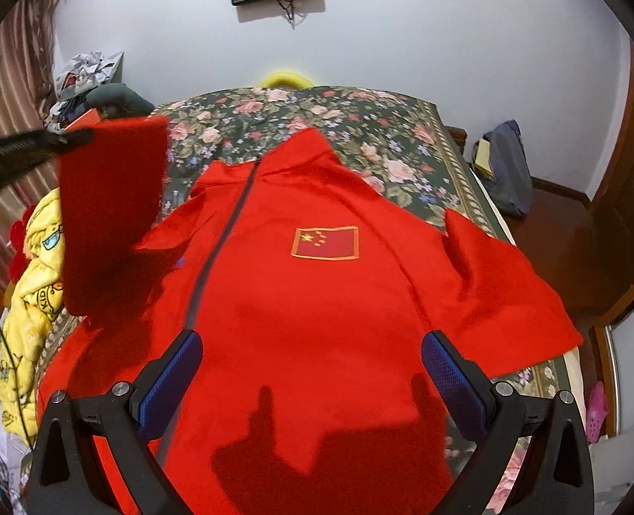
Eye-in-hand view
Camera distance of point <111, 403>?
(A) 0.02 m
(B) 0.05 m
(B)

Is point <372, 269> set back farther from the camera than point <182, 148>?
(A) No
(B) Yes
(A)

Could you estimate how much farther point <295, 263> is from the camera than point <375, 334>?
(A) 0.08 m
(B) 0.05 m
(B)

